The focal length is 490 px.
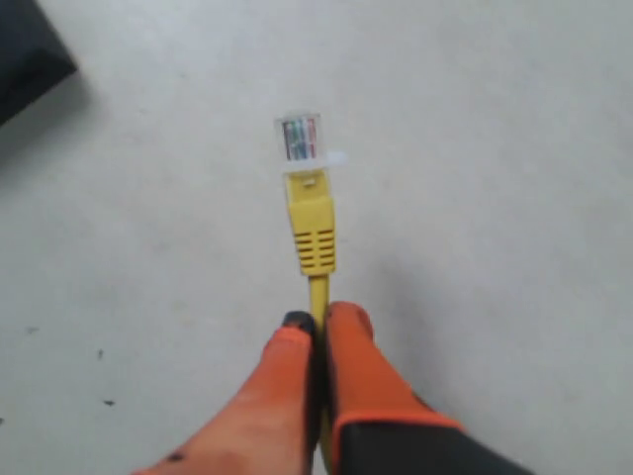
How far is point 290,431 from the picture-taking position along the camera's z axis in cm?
6.9

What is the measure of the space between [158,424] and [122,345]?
31mm

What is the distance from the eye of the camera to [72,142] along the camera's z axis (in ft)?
0.590

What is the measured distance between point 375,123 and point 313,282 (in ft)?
0.259

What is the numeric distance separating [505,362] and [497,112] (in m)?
0.087

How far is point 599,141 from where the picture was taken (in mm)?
168

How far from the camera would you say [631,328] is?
16.7 cm

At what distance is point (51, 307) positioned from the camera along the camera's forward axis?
0.591ft

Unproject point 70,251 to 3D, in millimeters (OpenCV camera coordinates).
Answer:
(-89, 13, 180)

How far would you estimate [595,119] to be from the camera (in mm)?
168

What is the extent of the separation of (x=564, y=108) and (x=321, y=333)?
0.123m

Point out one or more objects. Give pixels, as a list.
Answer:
- yellow ethernet cable (313,232)

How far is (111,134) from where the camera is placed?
7.04 inches

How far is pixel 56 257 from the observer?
0.180 metres

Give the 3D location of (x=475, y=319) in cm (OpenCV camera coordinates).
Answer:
(5.6, 3.5, 17.1)
